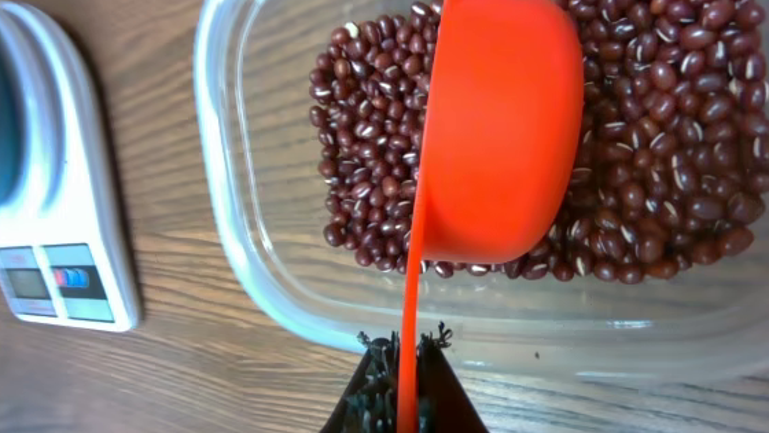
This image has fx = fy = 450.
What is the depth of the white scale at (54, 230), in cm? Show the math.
True size ≈ 21.4 cm
Edge pixels: (6, 2), (73, 326)
Size in the image = √((73 - 6)² + (326 - 2)²) = 331 px
Depth = focal length × true size / size in the image = 450 × 21.4 / 331 = 29.1 cm
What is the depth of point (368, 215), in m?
0.155
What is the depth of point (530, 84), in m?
0.099
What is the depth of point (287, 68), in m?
0.212
